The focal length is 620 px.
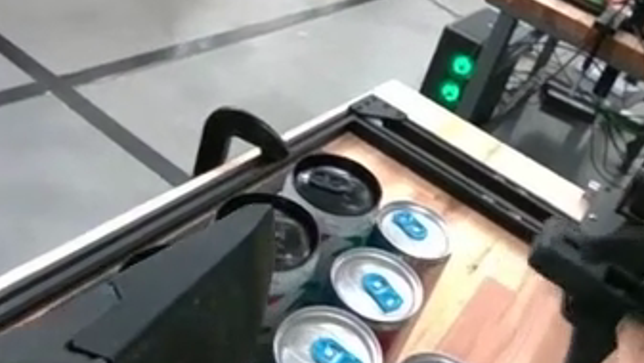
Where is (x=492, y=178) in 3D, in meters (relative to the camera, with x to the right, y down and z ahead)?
(0.215, -0.003, 0.760)

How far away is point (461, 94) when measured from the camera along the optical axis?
222.5 cm

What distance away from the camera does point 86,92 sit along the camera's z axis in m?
2.262

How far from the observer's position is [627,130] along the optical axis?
256.5 cm

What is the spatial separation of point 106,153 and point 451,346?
5.525 ft

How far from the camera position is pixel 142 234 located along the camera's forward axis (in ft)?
1.865

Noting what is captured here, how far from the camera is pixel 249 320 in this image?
0.325 feet

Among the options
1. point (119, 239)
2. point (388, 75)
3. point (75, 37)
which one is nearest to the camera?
point (119, 239)

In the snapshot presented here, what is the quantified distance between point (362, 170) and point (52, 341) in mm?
318

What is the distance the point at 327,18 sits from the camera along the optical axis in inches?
132.00

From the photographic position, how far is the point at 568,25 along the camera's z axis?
1561 millimetres

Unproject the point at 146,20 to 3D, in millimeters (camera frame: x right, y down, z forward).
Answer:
(-763, -716, 2800)

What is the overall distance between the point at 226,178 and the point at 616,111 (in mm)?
2488

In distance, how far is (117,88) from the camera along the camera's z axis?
91.87 inches

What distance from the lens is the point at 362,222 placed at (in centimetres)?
35.5

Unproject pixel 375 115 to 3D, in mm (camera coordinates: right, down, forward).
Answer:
(73, -88, 816)

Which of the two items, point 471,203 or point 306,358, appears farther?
point 471,203

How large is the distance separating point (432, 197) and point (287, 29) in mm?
2521

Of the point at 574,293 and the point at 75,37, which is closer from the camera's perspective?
the point at 574,293

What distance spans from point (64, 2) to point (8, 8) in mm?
219

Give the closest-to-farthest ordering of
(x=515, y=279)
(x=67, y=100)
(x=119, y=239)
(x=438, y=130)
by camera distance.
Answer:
(x=119, y=239)
(x=515, y=279)
(x=438, y=130)
(x=67, y=100)

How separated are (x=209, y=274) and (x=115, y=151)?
2.072 metres

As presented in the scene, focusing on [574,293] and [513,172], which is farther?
[513,172]
